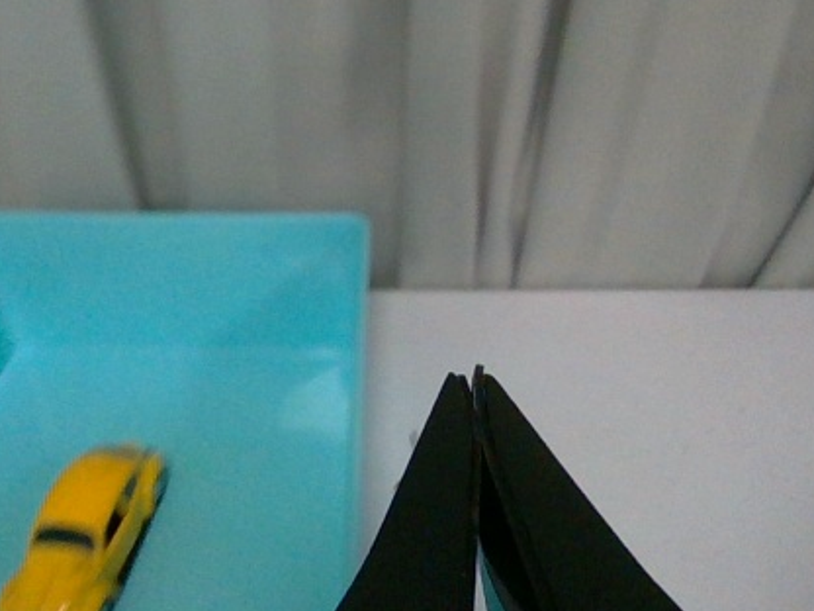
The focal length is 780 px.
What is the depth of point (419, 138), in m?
0.47
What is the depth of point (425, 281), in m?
0.56
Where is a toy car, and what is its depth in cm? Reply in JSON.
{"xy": [81, 549], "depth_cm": 34.7}
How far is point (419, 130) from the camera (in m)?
0.47
